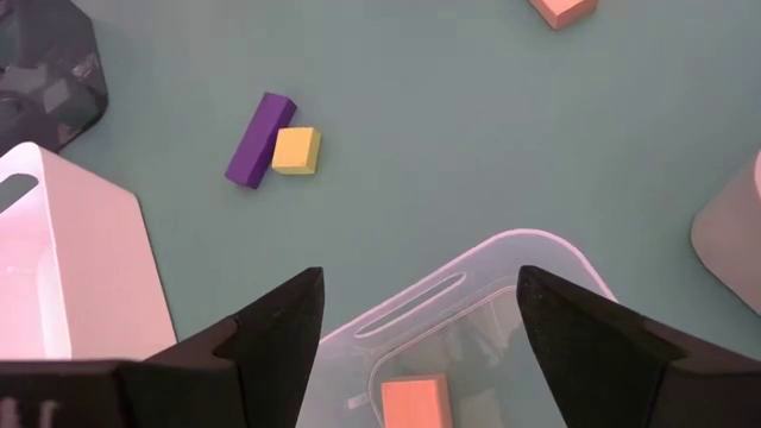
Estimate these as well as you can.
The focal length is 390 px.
- If a robot correctly reported which side of the purple bar located at 259,142 the salmon-orange block located at 416,406 is on, what did it report, right or left?
- Right.
- In a nearest-first ordering of the salmon-orange block located at 416,406 and the yellow cube located at 295,151 by distance from the camera, would placing the yellow cube located at 295,151 first be wrong or correct?
- Wrong.
- From the camera's perspective, is 'to the left of the salmon-orange block located at 416,406' a wrong description of where the purple bar located at 259,142 is?
- No.
- Suppose the gripper grabbed at its current spot and missed the yellow cube located at 295,151; from the camera's view, was the miss to the right or left of the yellow cube located at 295,151?
- Right.
- Suppose we store range-from-camera for the purple bar located at 259,142 and the salmon-orange block located at 416,406. Which gets the minimum of the two ranges, the purple bar located at 259,142 or the salmon-orange block located at 416,406?
- The salmon-orange block.
